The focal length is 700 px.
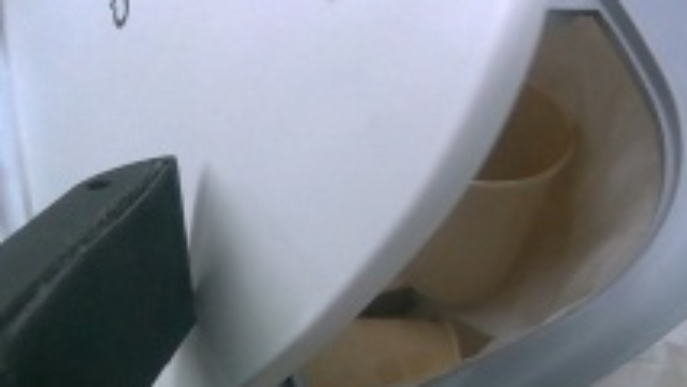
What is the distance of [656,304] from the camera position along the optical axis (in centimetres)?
13.0

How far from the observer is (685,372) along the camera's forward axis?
155mm

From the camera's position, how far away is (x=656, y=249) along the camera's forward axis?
13.2 centimetres

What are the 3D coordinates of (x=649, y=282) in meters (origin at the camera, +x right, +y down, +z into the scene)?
(0.059, 0.017, 0.131)

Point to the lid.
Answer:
(275, 30)

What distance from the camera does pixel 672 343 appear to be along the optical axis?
0.482 feet

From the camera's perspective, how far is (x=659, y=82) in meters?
0.15

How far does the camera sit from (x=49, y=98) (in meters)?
0.17

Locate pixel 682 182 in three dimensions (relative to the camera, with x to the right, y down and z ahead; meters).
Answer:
(0.069, -0.002, 0.136)

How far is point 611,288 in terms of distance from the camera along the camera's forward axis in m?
0.13

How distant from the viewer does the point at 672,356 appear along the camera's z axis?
15.0cm
